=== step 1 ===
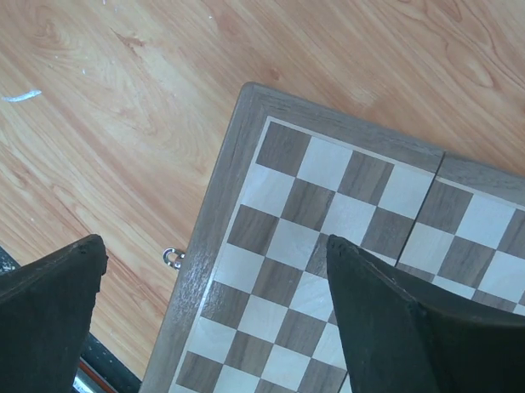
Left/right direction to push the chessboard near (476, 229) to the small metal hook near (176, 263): left.
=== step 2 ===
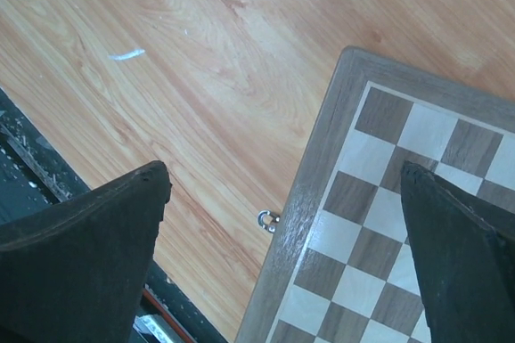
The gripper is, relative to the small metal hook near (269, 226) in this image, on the right.
